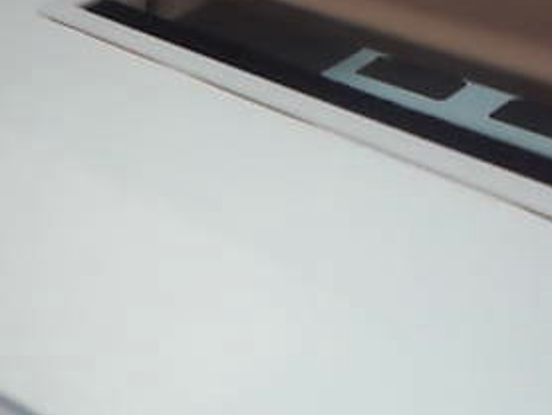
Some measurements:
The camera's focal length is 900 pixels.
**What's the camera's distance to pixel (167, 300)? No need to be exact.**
10 in.

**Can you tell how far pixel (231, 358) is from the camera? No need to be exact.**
9 in.

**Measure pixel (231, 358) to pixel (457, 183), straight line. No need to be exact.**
4 in.

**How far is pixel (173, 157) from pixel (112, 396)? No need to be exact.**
5 in.

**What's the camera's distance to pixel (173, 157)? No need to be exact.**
13 in.

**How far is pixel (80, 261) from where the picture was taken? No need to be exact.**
11 in.

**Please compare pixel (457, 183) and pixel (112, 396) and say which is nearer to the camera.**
Pixel (112, 396).

